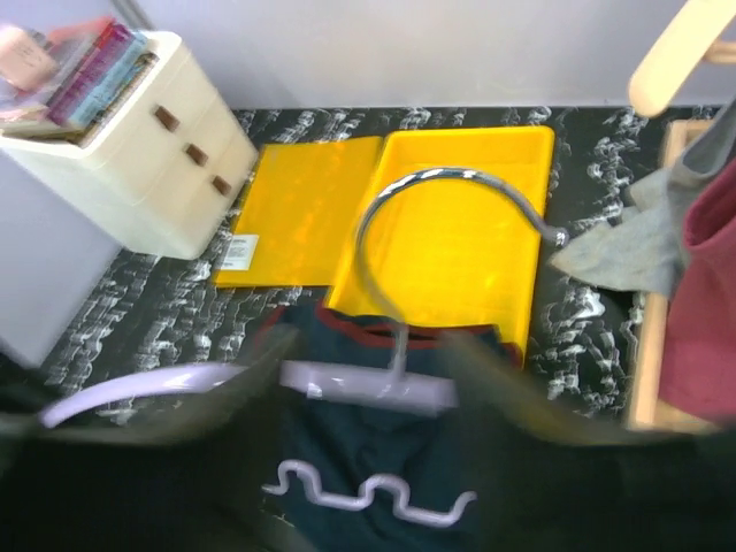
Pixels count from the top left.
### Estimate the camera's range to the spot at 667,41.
About 7.4 inches

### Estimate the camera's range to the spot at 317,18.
About 29.3 inches

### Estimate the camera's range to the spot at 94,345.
About 30.1 inches

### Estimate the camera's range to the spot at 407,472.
About 18.0 inches

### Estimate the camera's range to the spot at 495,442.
About 3.3 inches

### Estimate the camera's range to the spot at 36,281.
About 30.2 inches

